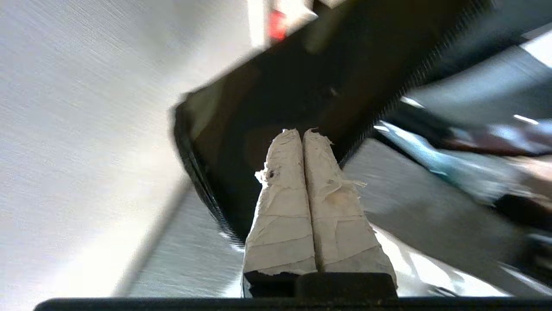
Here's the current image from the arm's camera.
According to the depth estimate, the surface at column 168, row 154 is 504 mm from the camera.
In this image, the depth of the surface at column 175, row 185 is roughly 631 mm.
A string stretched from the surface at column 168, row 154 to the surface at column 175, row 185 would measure 149 mm.
